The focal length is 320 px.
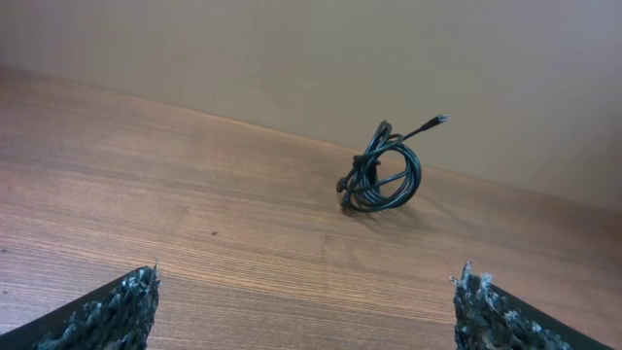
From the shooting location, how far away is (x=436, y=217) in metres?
0.498

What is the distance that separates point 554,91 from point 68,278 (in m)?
0.776

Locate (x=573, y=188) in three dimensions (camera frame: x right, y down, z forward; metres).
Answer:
(0.592, 0.027, 0.703)

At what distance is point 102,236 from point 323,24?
0.448 meters

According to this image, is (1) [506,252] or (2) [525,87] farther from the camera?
(2) [525,87]

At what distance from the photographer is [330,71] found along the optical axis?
0.573m

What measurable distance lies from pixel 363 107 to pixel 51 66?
1.901ft

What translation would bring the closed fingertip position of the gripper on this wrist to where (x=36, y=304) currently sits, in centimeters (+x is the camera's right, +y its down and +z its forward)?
(-20.4, 6.2, 13.8)

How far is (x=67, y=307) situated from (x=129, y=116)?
52.6 centimetres

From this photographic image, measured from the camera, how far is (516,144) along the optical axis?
0.647 m

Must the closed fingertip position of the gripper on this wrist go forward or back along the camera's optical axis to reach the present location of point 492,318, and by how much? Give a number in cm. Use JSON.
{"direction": "back", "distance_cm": 1.7}

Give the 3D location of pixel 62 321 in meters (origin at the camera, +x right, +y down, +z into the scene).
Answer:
(-0.049, 0.029, 0.061)

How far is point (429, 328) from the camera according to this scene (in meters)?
0.310

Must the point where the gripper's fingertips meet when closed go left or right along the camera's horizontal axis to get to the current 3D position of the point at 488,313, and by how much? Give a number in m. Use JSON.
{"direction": "right", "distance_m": 0.047}

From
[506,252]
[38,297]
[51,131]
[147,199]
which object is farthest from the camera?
[506,252]

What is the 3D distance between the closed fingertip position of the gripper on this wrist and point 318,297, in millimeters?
228

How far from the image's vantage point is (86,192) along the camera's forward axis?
34.2 cm

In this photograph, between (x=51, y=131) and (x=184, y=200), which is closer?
(x=184, y=200)

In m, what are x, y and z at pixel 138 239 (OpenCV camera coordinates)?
(-0.170, 0.063, 0.308)

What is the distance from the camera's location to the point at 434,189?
1.912 ft

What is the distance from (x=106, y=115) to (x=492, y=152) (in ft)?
2.374

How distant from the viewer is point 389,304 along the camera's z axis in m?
0.323

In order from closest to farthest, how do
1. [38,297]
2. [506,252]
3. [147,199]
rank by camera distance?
[38,297] → [147,199] → [506,252]

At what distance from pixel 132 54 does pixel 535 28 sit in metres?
0.703

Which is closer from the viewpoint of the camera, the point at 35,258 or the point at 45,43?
the point at 35,258

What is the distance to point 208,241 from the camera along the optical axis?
33.0 centimetres

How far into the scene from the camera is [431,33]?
0.537m
